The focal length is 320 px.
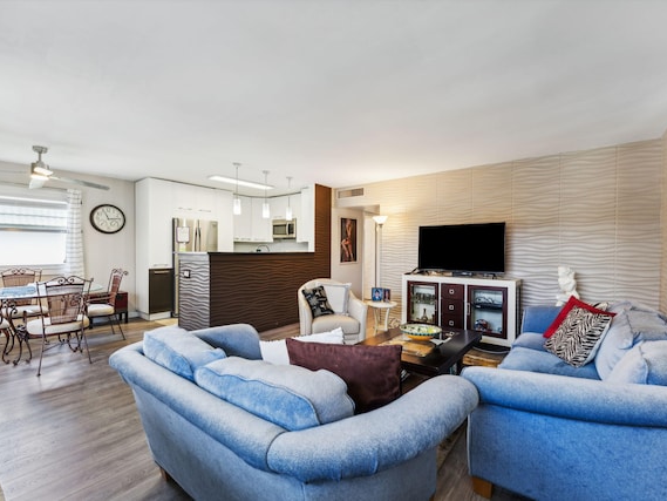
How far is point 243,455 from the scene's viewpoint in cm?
96

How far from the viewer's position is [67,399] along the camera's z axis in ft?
8.82

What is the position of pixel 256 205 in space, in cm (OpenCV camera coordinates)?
(-177, -102, 734)

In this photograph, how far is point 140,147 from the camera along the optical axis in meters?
3.87

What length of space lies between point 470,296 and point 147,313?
5361 millimetres

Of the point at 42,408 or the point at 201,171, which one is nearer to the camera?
the point at 42,408

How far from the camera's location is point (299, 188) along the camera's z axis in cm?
640

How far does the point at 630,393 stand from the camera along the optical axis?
1.29 meters

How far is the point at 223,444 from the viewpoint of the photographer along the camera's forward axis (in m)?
1.05

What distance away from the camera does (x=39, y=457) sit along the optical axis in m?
1.97

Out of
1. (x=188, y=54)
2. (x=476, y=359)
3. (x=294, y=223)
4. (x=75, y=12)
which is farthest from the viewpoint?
(x=294, y=223)

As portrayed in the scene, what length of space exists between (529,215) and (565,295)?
3.68 ft

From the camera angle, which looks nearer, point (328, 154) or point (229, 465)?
point (229, 465)

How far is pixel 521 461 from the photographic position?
1521 millimetres

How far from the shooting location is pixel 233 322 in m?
4.57

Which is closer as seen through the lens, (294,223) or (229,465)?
(229,465)

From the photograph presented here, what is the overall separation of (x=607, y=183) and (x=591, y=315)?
94.1 inches

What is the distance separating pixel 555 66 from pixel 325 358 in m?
2.39

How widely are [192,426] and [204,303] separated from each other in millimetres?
3333

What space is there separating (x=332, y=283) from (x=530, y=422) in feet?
9.44

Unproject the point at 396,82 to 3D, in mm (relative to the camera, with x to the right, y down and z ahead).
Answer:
(460, -1223, 2343)

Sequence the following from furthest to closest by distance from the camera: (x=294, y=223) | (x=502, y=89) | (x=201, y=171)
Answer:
(x=294, y=223), (x=201, y=171), (x=502, y=89)

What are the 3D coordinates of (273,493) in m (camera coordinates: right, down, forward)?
(-0.19, 0.76, 1.00)
